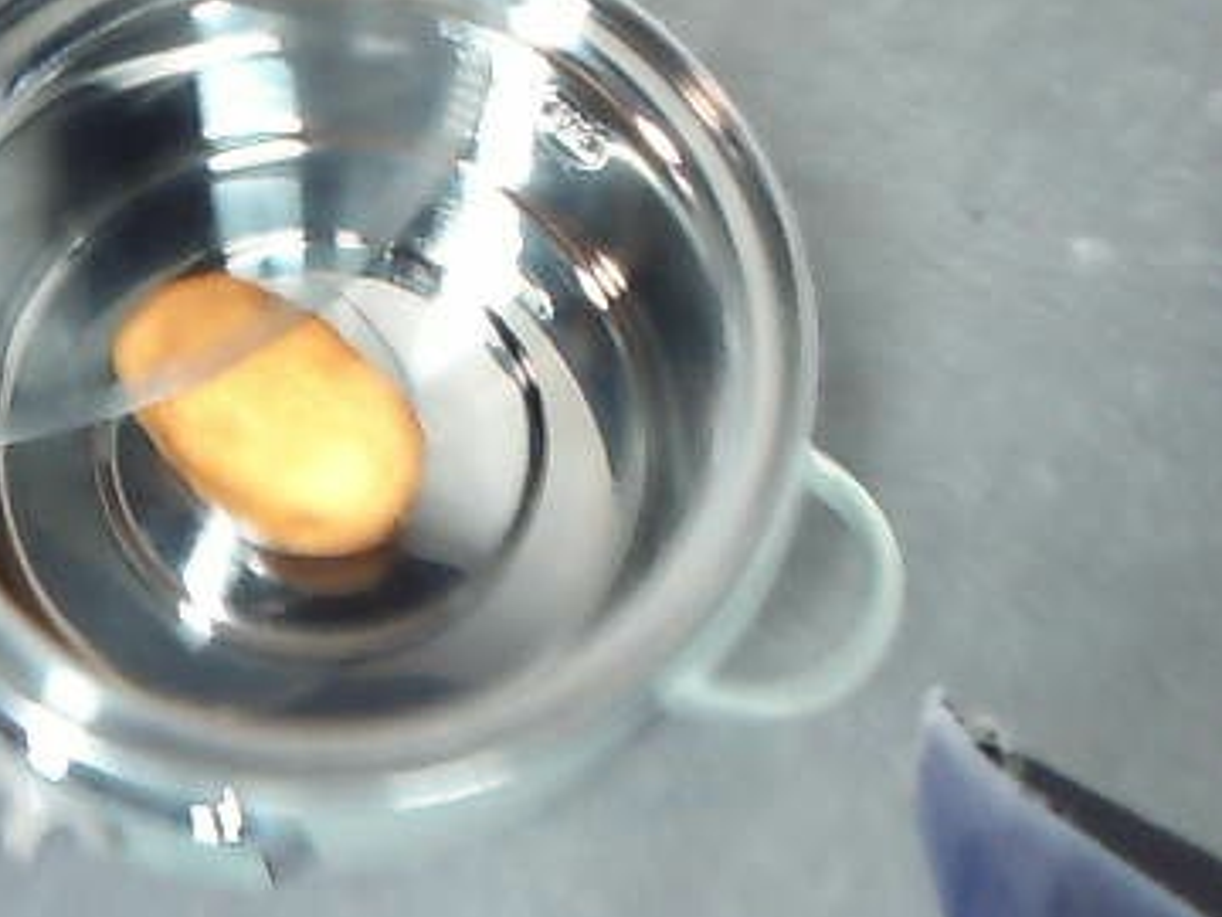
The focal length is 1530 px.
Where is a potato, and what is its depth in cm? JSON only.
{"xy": [276, 416], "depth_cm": 38.8}
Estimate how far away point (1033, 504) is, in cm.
50.9
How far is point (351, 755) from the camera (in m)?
0.340
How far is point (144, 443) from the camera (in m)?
0.455
